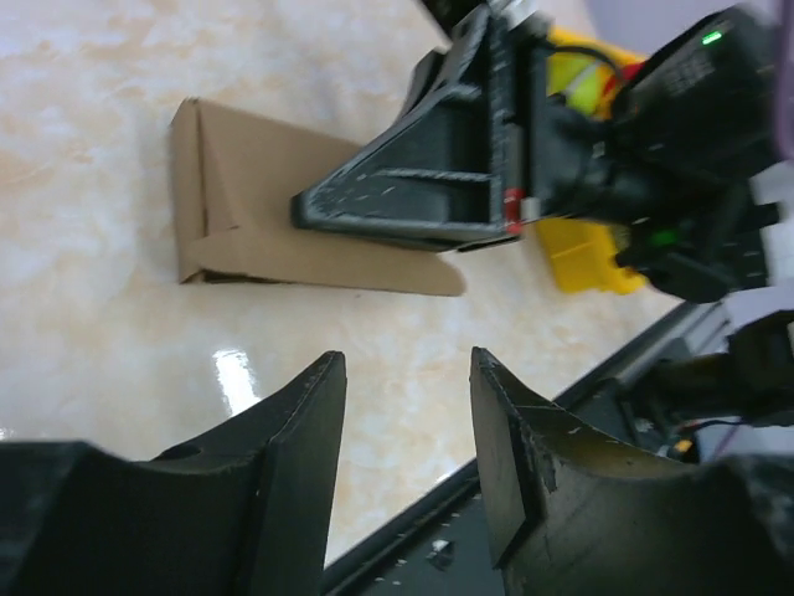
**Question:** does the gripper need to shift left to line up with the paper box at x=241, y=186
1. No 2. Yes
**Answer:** 2

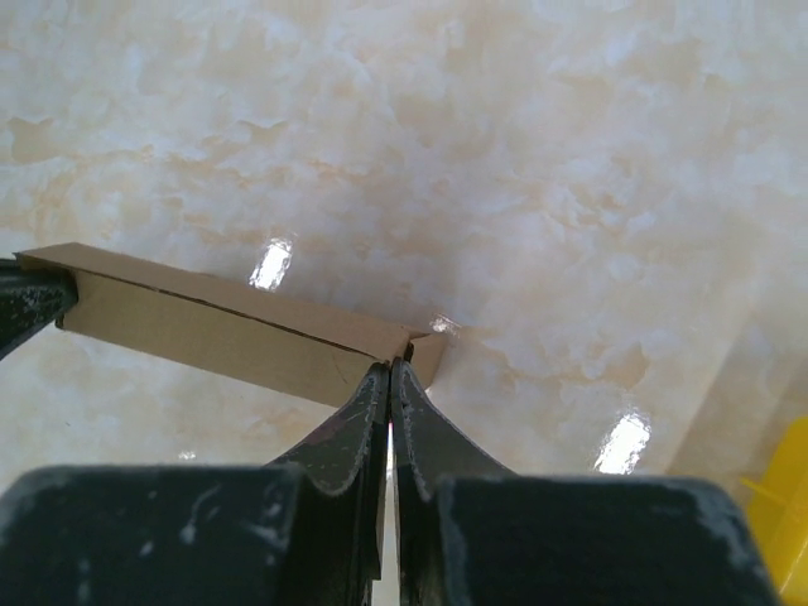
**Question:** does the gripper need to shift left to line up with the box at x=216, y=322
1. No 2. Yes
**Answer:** 2

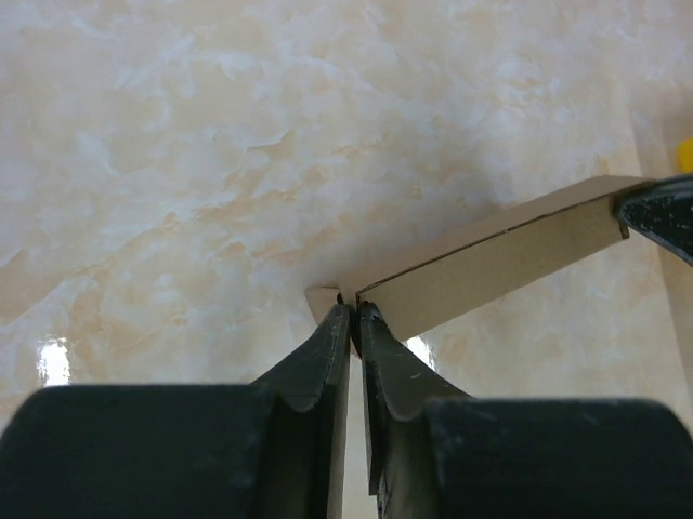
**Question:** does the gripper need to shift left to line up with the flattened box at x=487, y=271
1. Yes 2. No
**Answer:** 2

